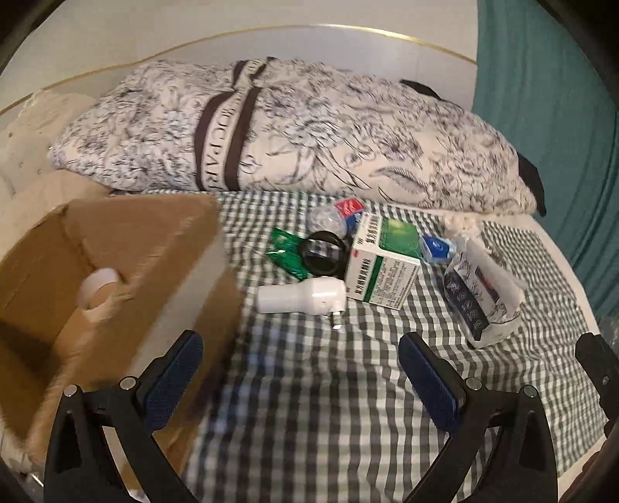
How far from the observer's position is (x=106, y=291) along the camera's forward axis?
10.15 inches

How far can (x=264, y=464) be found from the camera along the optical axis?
14.5 cm

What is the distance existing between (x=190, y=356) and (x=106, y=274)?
0.950 feet

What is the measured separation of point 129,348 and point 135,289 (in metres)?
0.03

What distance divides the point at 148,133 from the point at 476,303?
737 millimetres

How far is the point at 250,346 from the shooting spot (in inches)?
9.34

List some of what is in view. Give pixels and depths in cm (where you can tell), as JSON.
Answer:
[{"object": "printed pouch", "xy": [481, 300], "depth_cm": 22.5}, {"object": "black ring", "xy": [322, 251]}, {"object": "rolled floral duvet", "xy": [294, 132], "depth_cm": 44.8}, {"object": "green-and-white carton", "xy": [381, 263], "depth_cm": 24.2}, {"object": "white bottle", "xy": [301, 296], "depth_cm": 25.4}, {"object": "brown cardboard box", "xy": [127, 271], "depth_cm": 25.6}]

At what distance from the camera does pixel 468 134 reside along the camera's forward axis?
1.585 ft

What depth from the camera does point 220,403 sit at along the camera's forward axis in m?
0.19

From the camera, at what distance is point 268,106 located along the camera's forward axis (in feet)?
1.56

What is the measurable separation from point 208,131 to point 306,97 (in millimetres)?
267

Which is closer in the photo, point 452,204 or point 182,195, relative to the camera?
point 182,195

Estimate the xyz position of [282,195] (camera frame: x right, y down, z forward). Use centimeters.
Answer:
(-3.5, -13.7, 45.5)

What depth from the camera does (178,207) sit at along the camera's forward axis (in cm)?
18.5

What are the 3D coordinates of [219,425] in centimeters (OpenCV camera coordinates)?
(-7.3, 14.5, 17.0)

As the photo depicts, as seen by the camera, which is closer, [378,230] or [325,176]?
[378,230]

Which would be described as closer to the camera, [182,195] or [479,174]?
[182,195]

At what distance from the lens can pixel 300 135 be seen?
0.45 m
